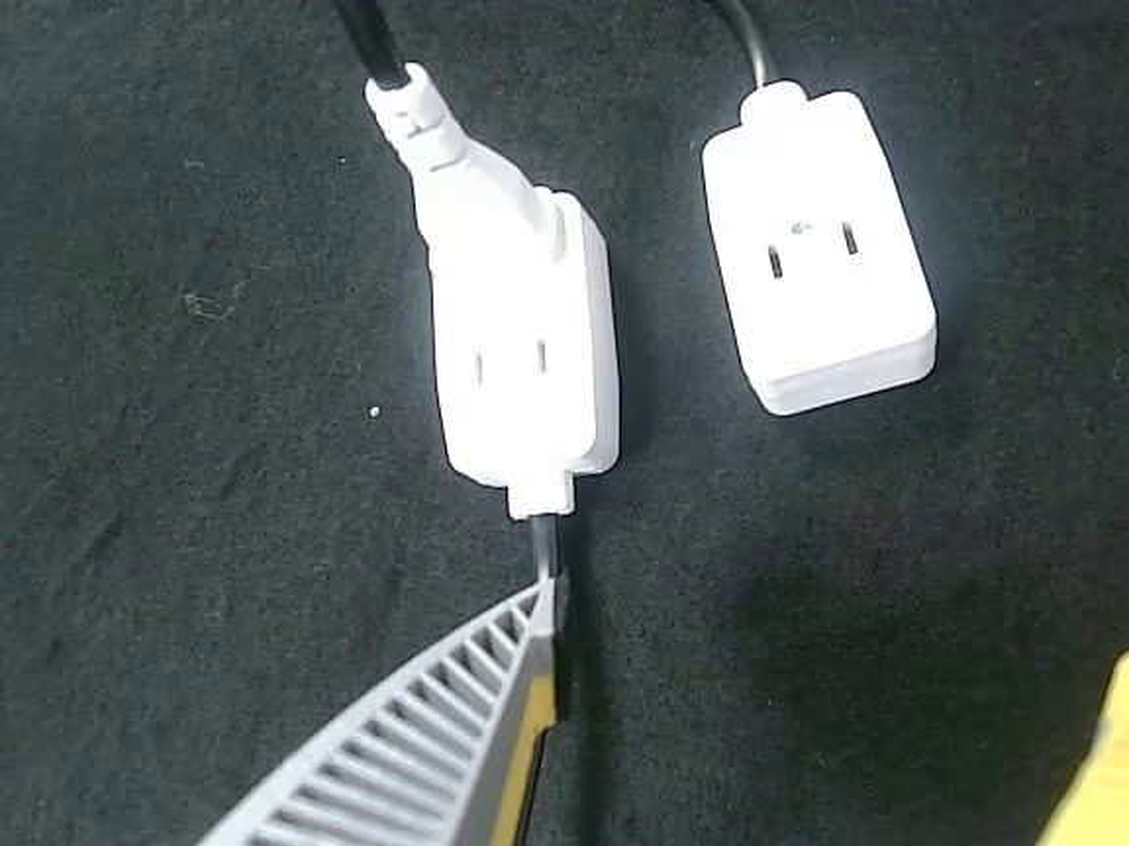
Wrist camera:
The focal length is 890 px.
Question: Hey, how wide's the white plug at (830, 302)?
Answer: 0.029 metres

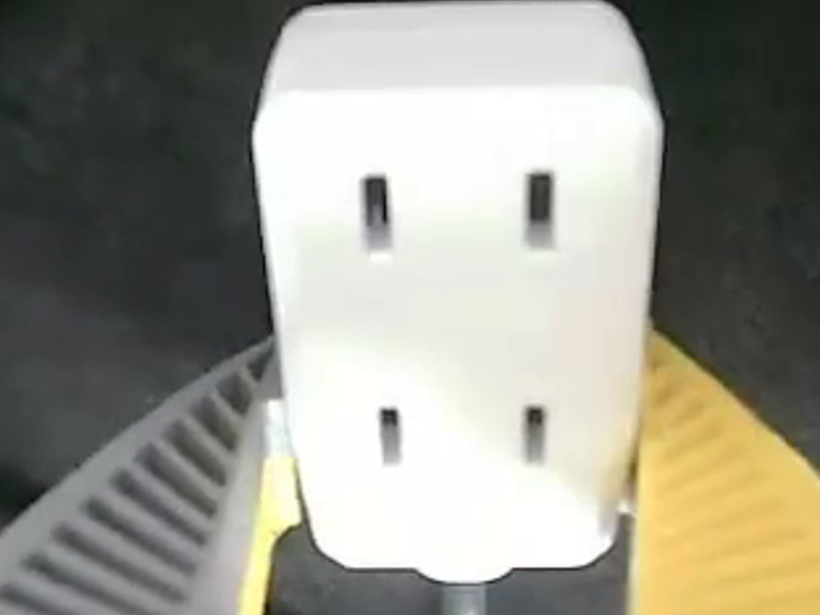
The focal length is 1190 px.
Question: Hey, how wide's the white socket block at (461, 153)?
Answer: 0.030 metres

